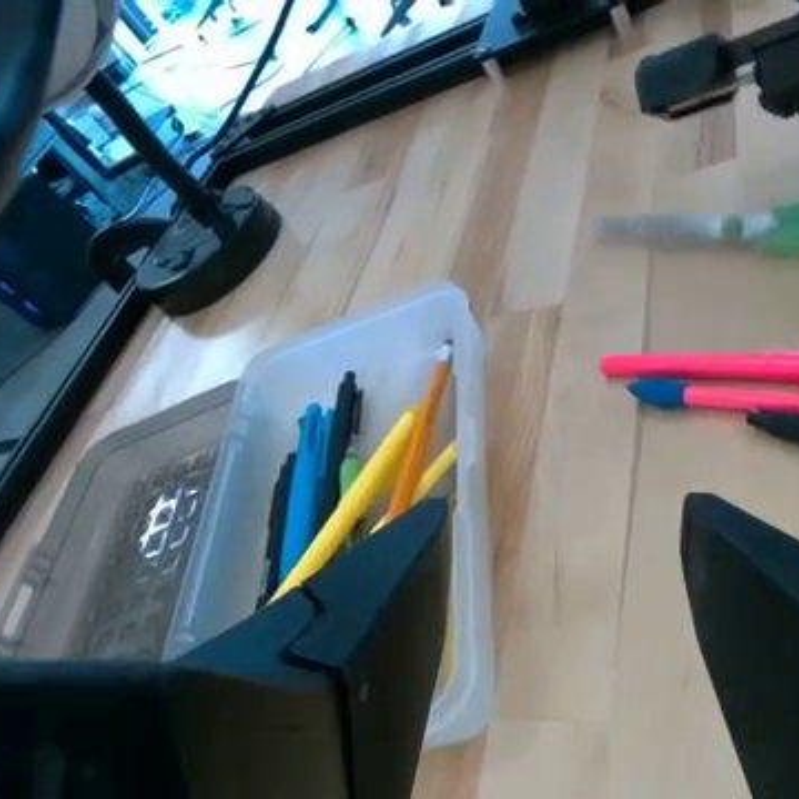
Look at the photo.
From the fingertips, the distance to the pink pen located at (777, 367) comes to 19.0 cm.
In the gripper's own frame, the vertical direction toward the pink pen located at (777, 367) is down.
